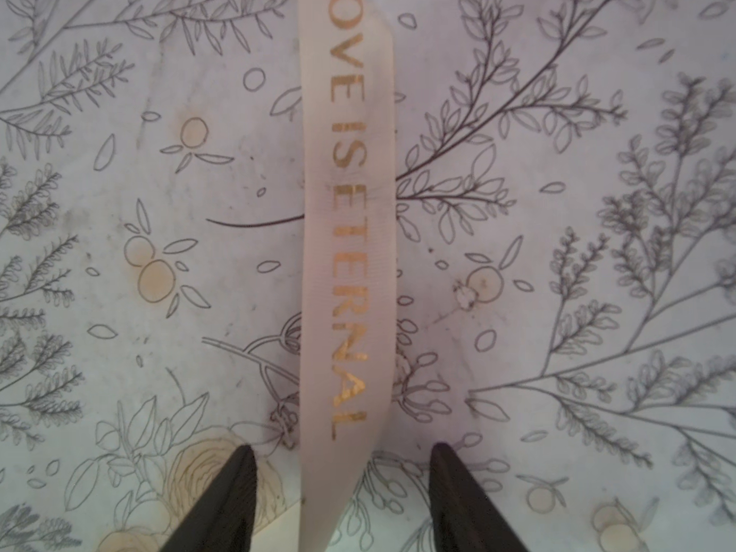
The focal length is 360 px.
closer to viewer the spot at x=172, y=551 vs the ribbon seen at x=345, y=229 ... The spot at x=172, y=551.
the spot at x=173, y=99 distance to camera ... 10 cm.
the ribbon seen at x=345, y=229 to the spot at x=173, y=99 dist ... 6 cm.
the spot at x=436, y=384 distance from lens ... 10 cm.
the spot at x=172, y=551 to the spot at x=436, y=384 straight line ... 7 cm.
the spot at x=582, y=435 camera depth ... 10 cm.
depth reading for the spot at x=337, y=231 ... 10 cm.
spatial distance the spot at x=209, y=395 to the spot at x=482, y=58 ... 12 cm.
